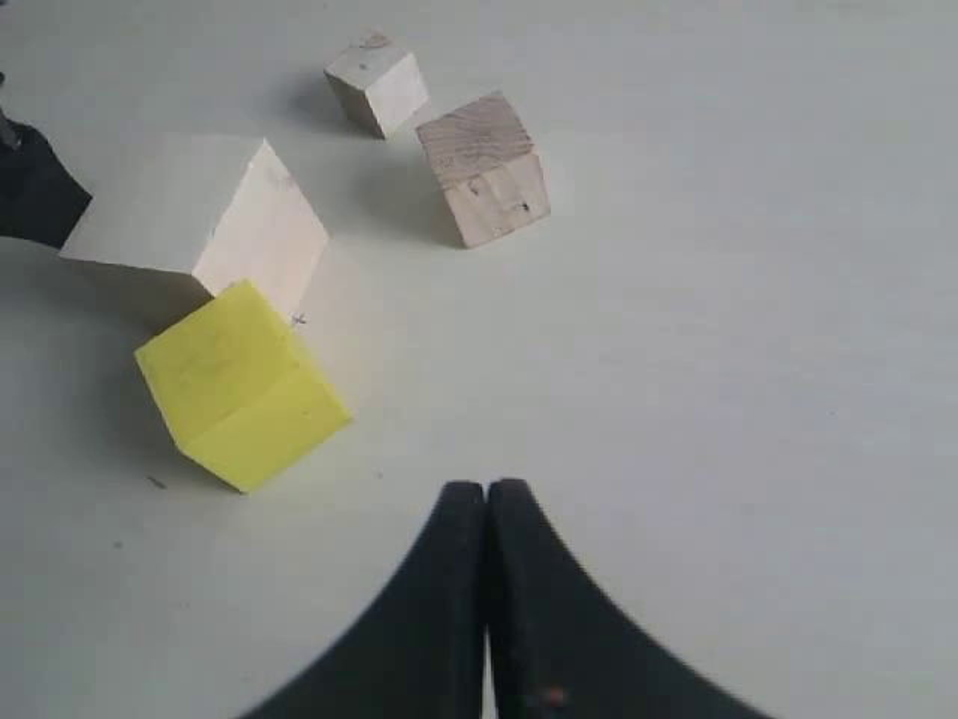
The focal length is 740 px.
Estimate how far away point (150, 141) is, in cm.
37.0
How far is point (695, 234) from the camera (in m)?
0.367
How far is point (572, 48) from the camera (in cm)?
45.5
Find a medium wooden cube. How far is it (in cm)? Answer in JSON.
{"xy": [482, 167], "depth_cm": 35.2}
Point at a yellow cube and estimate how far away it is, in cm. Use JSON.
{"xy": [240, 387], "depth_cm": 30.6}
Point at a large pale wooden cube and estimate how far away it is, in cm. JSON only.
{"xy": [202, 226], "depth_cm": 32.9}
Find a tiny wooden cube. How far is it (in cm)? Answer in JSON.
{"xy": [376, 84], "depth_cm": 42.5}
